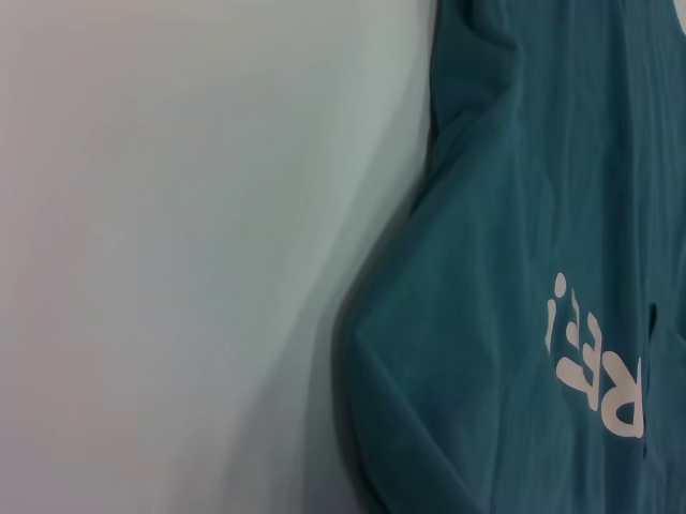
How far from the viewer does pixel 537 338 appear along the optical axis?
0.994 feet

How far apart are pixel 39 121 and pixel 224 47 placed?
6.0 cm

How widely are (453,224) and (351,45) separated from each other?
7.1cm

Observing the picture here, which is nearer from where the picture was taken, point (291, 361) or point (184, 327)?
point (184, 327)

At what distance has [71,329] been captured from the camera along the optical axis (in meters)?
0.134

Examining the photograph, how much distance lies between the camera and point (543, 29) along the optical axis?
0.375 meters

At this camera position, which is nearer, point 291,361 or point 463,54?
point 291,361

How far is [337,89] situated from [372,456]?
11.7 cm

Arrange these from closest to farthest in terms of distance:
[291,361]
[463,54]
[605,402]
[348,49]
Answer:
1. [291,361]
2. [348,49]
3. [463,54]
4. [605,402]

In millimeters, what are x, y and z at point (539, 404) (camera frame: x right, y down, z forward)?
(97, 68, 313)

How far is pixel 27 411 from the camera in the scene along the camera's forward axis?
125 mm

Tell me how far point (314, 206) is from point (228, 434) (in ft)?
0.238

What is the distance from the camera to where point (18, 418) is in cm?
12.4

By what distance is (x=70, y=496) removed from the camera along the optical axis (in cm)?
13.0

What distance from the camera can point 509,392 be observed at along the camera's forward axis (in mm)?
283

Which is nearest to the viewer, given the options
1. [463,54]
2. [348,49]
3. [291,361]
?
[291,361]

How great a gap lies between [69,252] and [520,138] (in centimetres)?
23.5

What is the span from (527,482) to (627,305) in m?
0.175

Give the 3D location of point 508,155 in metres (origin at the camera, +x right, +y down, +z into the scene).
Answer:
(0.071, -0.044, 0.271)

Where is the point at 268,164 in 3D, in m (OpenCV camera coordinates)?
(-0.019, -0.028, 0.184)

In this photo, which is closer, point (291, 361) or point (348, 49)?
point (291, 361)

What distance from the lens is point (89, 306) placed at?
0.137 metres

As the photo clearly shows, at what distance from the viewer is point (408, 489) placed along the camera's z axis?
20.2 centimetres
